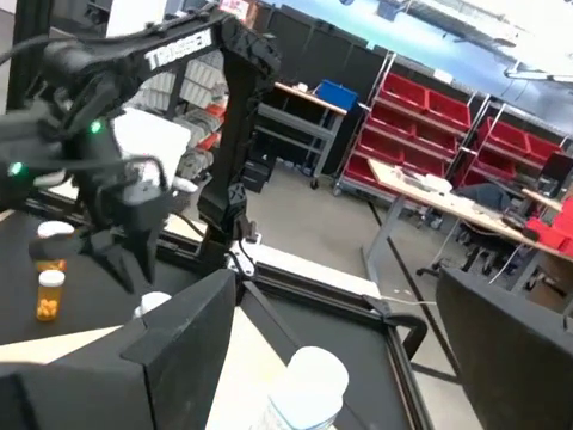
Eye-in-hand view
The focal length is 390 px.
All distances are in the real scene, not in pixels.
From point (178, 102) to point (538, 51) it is 433 centimeters.
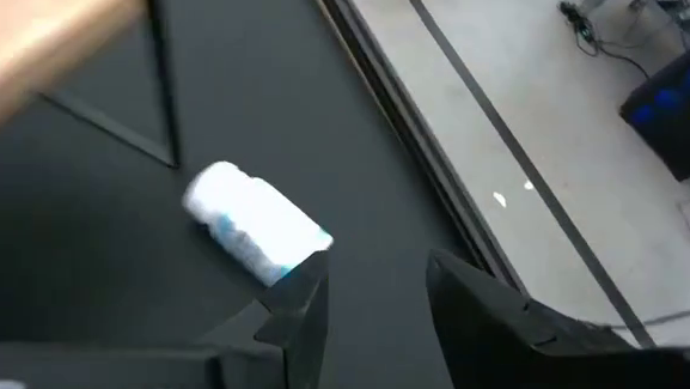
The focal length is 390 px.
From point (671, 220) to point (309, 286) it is 207 centimeters.
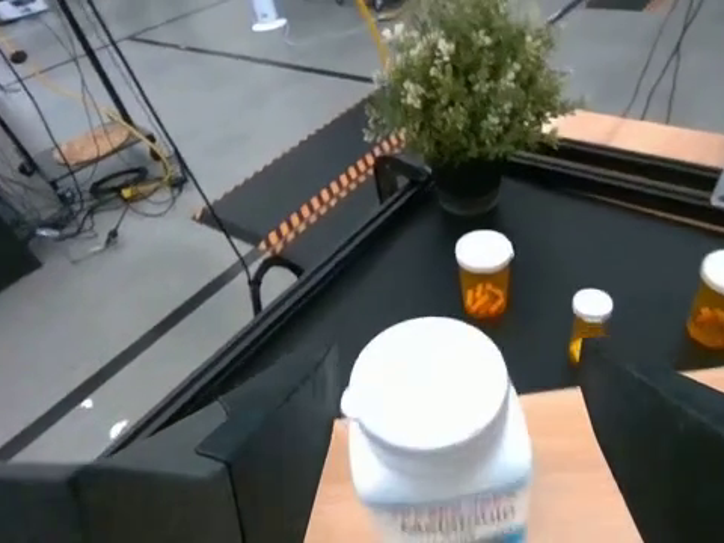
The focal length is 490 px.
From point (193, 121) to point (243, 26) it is 173 centimeters.
